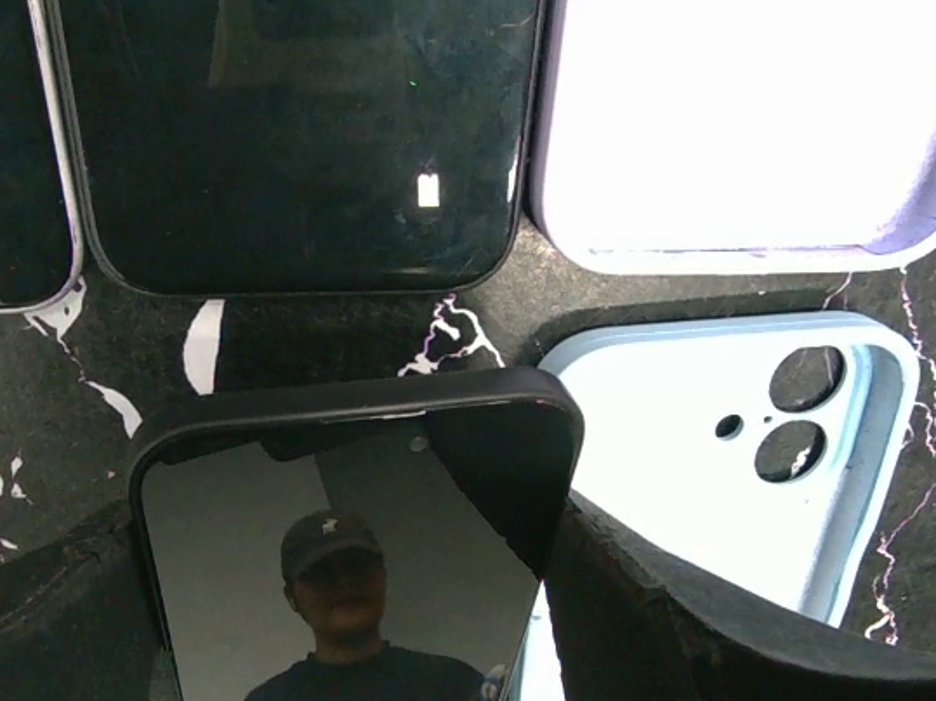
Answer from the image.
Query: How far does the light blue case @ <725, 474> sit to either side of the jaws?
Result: About 7.9 cm to the right, I think.
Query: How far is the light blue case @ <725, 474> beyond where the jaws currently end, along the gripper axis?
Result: About 1.1 cm, forward only.
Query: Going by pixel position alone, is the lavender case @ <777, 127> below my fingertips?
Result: No.
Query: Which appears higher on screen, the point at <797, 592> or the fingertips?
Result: In the photo, the fingertips appear higher than the point at <797, 592>.
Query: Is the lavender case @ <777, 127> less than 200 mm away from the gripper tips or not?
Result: Yes.
